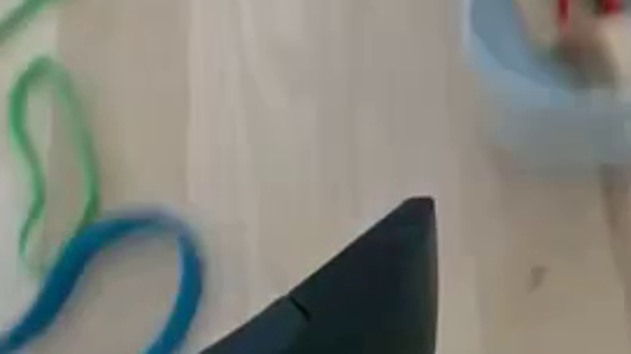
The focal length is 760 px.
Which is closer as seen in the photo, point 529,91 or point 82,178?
point 529,91

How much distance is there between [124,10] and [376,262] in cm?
23.3

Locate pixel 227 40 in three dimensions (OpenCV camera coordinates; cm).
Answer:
(-3.1, -5.0, 28.3)

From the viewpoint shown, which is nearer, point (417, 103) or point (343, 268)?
point (343, 268)

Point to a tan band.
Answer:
[580,43]

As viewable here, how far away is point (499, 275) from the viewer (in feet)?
0.79

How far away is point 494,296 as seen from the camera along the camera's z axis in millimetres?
239

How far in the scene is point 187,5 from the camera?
29.0 cm

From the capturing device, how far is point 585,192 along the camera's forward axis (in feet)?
0.80

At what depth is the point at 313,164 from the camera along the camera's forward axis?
263 mm

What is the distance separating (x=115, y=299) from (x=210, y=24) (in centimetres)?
10.0

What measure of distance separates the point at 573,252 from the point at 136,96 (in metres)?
0.16

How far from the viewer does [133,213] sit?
0.27m

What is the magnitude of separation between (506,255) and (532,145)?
0.04 meters

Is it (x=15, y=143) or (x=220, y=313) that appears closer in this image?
(x=220, y=313)

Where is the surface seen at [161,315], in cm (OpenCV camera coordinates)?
(-4.5, 4.2, 25.5)

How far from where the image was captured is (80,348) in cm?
25.7

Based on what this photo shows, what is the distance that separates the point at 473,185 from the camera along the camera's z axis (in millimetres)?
251
